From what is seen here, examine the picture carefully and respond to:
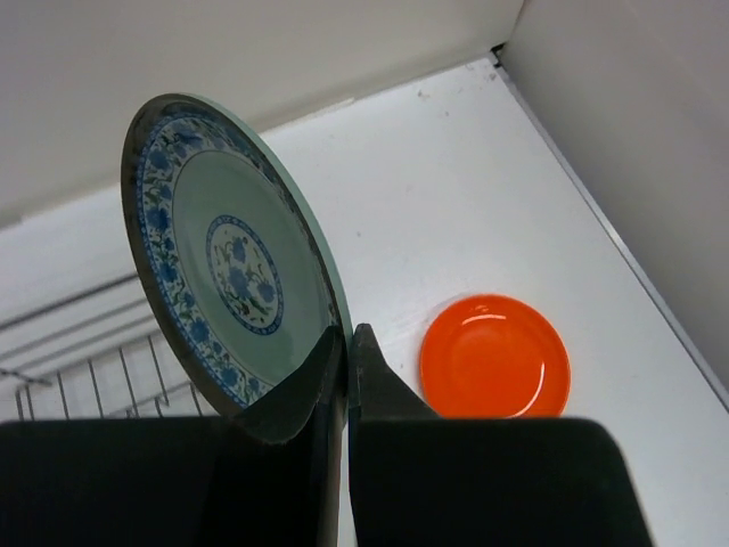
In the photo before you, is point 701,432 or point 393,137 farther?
point 393,137

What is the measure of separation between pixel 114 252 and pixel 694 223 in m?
0.631

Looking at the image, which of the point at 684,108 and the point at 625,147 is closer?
the point at 684,108

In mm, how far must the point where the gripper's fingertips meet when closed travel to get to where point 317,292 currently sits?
20

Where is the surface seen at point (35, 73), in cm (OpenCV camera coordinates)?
(-28.2, -17.3, 37.9)

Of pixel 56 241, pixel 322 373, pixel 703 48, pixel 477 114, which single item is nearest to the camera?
pixel 322 373

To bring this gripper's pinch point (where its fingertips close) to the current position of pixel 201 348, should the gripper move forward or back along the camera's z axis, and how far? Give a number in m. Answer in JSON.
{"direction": "forward", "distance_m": 0.053}

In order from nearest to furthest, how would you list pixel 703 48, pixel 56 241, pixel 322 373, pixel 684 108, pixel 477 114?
pixel 322 373
pixel 703 48
pixel 684 108
pixel 56 241
pixel 477 114

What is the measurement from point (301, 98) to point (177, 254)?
399mm

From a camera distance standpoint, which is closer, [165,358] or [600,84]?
[165,358]

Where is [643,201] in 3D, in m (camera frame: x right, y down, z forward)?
(0.325, -0.089, 0.524)

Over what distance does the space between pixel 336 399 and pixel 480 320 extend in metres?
0.409

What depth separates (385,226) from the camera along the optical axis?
1.697ft

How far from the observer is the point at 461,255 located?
50.7cm

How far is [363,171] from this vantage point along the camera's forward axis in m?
0.541

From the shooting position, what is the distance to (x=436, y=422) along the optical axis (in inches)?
1.31

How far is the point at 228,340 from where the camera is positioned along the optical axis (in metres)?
0.199

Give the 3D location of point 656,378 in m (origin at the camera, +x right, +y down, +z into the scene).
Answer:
(0.303, 0.107, 0.466)

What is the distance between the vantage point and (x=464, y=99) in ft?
1.905

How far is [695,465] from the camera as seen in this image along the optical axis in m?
0.438

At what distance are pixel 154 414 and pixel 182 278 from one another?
0.305 meters

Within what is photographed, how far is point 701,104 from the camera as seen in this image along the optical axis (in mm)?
421

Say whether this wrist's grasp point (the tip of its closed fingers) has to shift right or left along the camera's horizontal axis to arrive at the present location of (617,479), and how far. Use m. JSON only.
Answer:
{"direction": "right", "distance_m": 0.023}

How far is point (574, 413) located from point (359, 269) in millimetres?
267

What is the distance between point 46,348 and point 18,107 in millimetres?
235

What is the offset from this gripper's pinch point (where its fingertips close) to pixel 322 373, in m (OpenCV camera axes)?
(-0.005, 0.002, -0.049)

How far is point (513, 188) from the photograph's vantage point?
538mm
